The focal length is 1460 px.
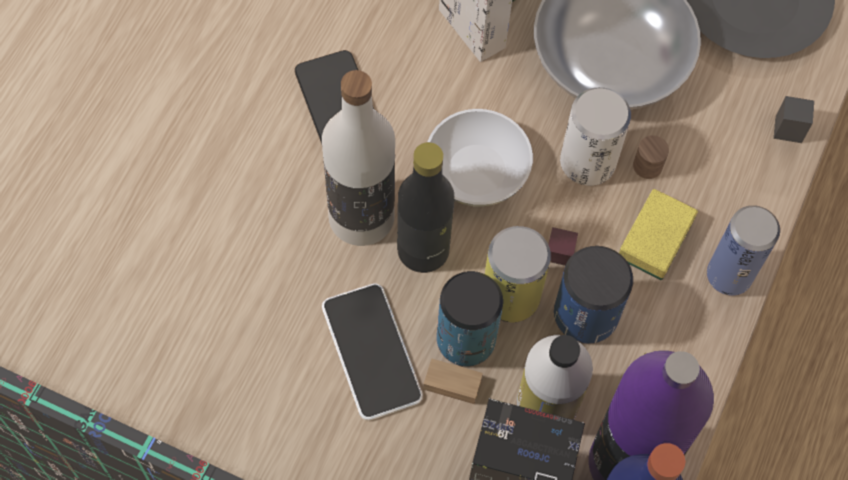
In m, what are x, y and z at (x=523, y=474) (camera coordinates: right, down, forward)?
(0.095, 0.224, 1.398)

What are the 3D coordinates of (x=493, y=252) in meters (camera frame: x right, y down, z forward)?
(0.073, 0.013, 1.536)

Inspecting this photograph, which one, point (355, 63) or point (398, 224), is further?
point (355, 63)

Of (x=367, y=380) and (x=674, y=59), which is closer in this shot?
(x=367, y=380)

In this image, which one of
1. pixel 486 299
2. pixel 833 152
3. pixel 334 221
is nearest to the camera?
pixel 486 299

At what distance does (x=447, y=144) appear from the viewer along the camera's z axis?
171.0 centimetres

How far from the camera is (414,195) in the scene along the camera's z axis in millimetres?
1510

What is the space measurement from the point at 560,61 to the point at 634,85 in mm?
93

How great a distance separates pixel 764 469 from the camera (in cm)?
248.1

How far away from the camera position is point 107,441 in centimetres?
120.0

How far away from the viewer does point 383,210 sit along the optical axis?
1.606 metres

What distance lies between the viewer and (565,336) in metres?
1.447

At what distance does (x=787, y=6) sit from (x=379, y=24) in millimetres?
505

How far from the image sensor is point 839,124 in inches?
108.53

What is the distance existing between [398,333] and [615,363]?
0.242 metres

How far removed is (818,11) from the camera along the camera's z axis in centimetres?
179.8

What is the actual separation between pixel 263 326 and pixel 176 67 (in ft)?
1.154

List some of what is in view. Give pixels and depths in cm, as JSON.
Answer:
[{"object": "can", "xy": [595, 136], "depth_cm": 159.8}]
